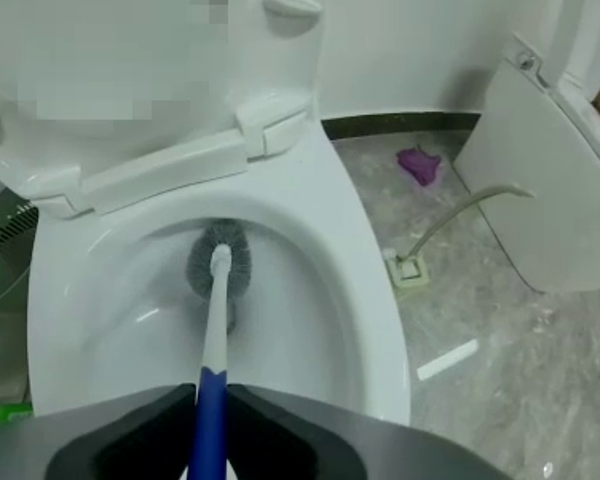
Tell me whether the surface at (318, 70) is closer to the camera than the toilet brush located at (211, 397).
No.
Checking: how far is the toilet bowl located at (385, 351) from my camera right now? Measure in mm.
Around 191 mm.
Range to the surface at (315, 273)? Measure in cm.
Around 26.1 cm.
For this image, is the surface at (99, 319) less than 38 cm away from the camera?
Yes.
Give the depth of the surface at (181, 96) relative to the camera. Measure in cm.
Around 18.2 cm.
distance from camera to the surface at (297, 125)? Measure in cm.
Around 25.0 cm.
